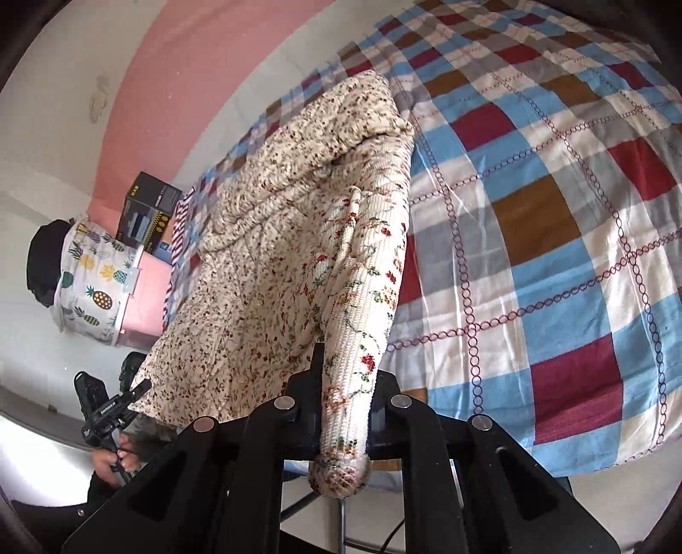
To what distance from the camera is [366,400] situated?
7.9 centimetres

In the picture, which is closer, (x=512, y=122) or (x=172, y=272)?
(x=512, y=122)

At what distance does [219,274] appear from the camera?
461mm

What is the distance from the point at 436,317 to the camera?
8.21 inches

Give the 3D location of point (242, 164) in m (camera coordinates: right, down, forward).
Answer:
(-0.301, -0.380, 0.722)

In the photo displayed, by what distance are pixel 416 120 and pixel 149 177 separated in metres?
1.219

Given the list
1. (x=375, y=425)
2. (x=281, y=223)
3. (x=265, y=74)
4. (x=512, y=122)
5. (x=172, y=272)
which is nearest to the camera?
(x=375, y=425)

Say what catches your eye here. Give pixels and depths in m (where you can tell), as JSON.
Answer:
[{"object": "pineapple-print cloth", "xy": [94, 273]}, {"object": "black box", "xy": [149, 209], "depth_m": 0.935}, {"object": "bedspread", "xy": [554, 192], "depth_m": 0.163}]

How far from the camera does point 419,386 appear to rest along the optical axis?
0.194 metres

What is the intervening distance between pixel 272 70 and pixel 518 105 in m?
0.792

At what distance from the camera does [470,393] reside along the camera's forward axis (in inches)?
6.51

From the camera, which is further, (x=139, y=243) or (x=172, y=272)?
(x=139, y=243)

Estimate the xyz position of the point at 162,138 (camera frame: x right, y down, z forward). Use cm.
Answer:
(-74.6, -62.4, 79.3)

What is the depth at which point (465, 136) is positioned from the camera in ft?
0.816

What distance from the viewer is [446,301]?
0.208 meters

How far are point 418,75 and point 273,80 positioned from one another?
1.881ft

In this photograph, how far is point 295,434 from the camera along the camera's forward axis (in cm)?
6.9

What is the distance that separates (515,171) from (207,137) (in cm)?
106.8
